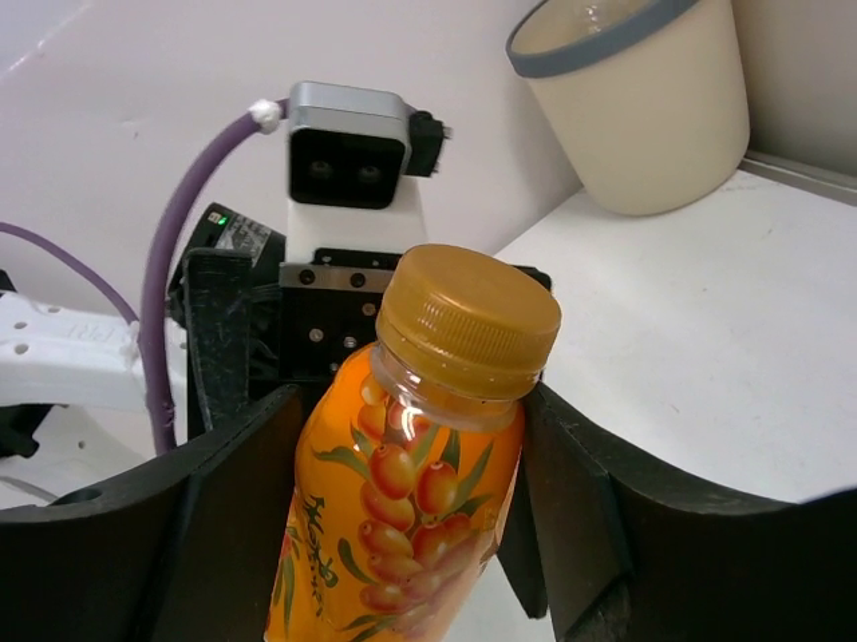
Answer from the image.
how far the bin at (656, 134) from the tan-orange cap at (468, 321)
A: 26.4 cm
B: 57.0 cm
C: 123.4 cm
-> B: 57.0 cm
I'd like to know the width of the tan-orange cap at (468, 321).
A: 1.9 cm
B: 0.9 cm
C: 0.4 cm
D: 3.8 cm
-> D: 3.8 cm
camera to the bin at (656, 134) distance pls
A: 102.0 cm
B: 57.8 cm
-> B: 57.8 cm
